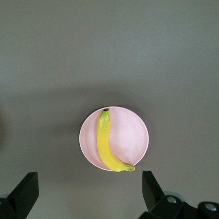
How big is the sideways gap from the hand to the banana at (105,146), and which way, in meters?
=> right by 0.024 meters
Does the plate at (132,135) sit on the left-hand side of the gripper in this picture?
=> no
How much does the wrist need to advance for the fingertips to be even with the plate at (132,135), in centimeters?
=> roughly 34.4 centimeters
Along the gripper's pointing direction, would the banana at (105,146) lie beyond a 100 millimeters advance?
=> yes
